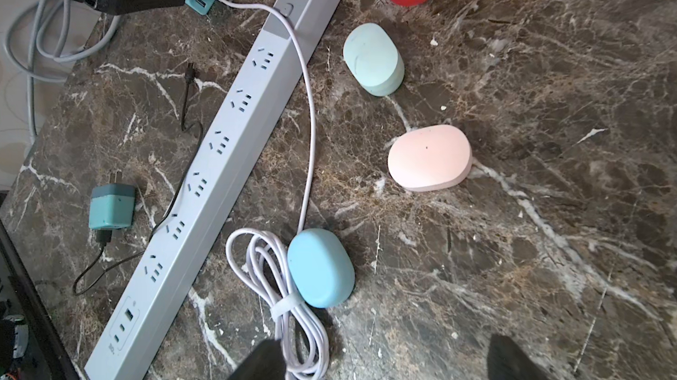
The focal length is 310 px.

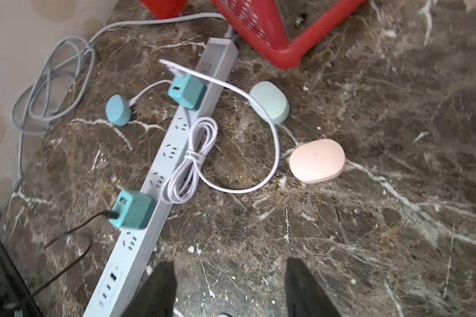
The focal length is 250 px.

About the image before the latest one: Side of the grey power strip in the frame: left.
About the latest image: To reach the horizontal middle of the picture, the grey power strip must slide right.
